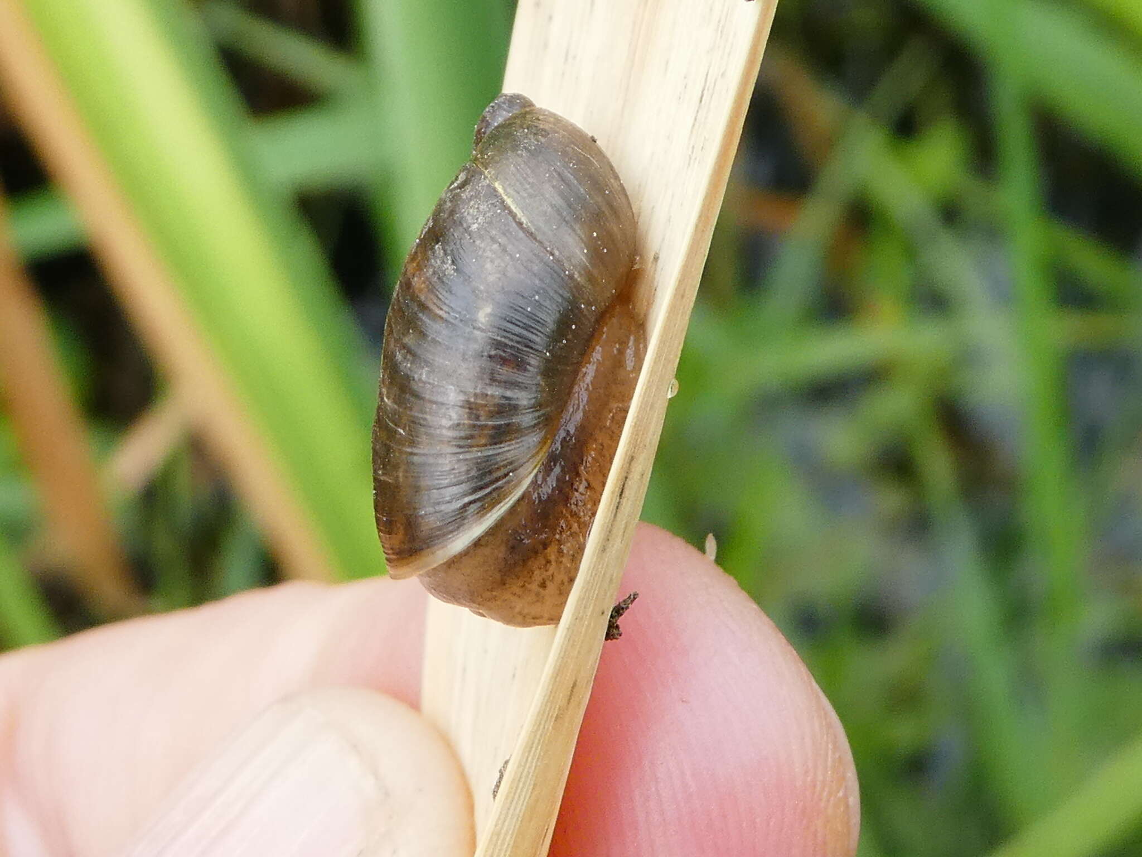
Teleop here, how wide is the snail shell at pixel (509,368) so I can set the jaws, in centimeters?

0.9 cm.

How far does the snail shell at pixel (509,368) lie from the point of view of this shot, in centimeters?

5.3 cm.

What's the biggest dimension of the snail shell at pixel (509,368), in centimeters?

1.8 cm.

